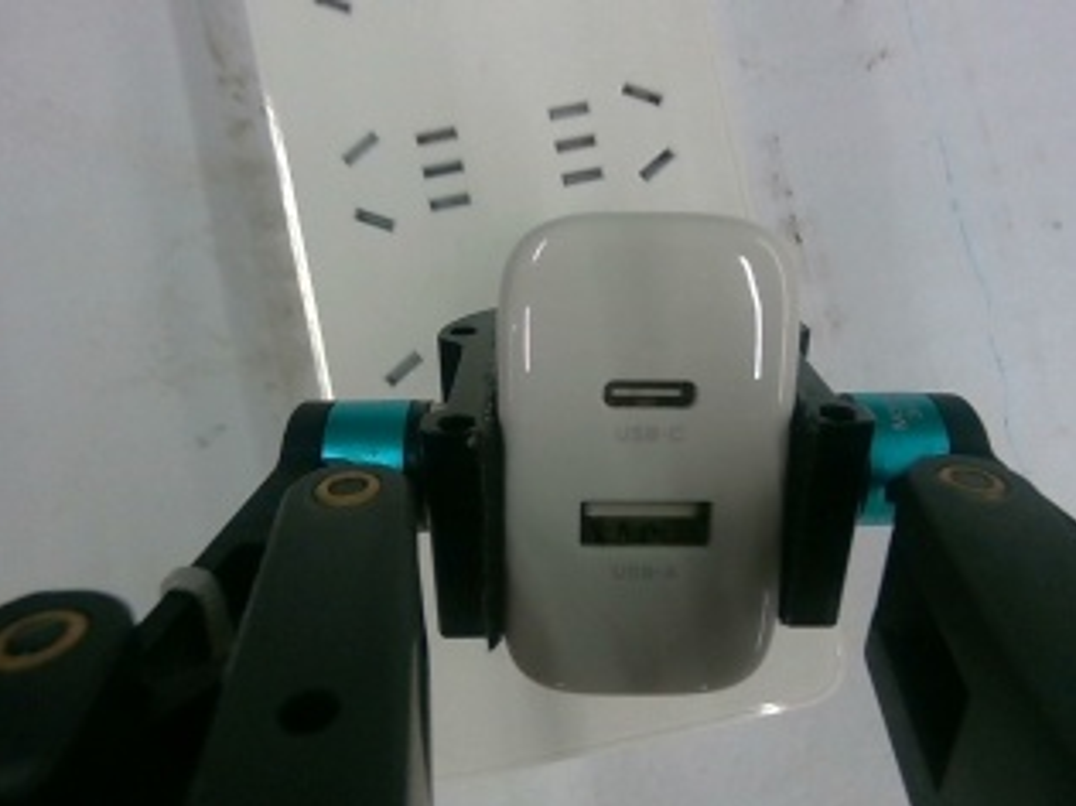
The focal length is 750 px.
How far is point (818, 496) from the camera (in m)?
0.087
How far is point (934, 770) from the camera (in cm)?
6.7
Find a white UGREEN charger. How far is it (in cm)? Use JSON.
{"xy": [650, 312], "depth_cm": 8.7}
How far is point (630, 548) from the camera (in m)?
0.091
